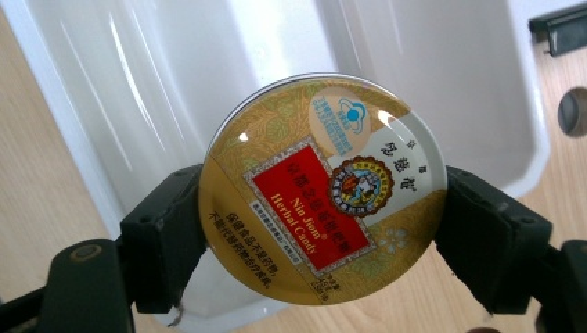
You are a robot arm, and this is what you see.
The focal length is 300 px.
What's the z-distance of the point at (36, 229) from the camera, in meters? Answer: Its depth is about 0.208 m.
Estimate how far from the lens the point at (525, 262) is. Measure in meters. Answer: It's roughly 0.066 m from the lens.
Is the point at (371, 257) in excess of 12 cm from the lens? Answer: no
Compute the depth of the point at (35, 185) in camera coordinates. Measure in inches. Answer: The point at (35, 185) sits about 8.1 in away.
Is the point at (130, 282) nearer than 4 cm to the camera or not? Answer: no
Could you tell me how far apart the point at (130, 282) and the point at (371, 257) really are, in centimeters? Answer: My estimate is 6.3 cm.
